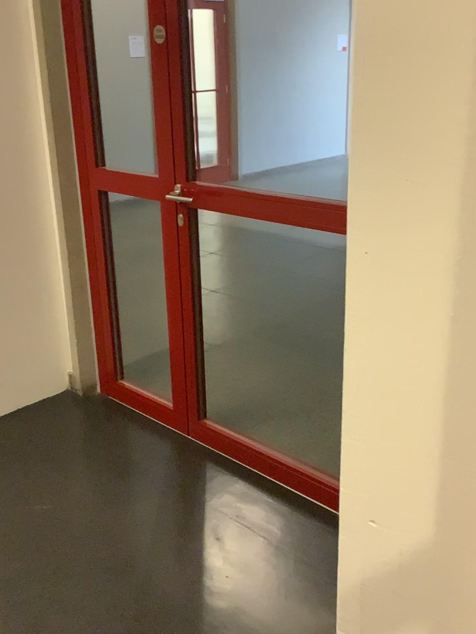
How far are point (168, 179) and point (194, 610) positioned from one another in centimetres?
147

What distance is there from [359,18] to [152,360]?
268 cm

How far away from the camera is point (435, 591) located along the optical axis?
148cm

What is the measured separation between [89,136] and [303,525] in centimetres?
174

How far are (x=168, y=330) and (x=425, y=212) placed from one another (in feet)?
5.56

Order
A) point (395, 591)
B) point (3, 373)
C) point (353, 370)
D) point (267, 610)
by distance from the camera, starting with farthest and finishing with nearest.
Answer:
point (3, 373)
point (267, 610)
point (395, 591)
point (353, 370)

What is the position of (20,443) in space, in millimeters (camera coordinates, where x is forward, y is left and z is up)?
(2957, 917, -530)

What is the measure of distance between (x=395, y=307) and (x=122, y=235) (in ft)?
7.84

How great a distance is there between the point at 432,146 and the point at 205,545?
1.60 meters

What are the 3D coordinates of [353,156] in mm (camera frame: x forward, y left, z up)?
(1348, -223, 312)

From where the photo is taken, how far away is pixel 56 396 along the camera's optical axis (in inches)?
132

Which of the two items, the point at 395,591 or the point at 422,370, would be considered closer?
the point at 422,370

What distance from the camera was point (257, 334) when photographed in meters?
4.01

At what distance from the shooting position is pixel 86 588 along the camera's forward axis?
84.9 inches

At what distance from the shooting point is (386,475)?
1.48m

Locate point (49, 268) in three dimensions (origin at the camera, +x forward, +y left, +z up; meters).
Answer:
(3.19, 0.86, 0.22)

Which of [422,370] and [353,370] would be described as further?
[353,370]

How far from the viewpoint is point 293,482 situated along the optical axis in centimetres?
255

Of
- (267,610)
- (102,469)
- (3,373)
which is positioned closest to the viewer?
(267,610)

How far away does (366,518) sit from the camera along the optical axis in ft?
5.10

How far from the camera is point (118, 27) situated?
3.28 metres

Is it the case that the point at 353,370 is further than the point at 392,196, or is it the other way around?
the point at 353,370

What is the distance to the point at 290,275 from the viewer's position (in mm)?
4951
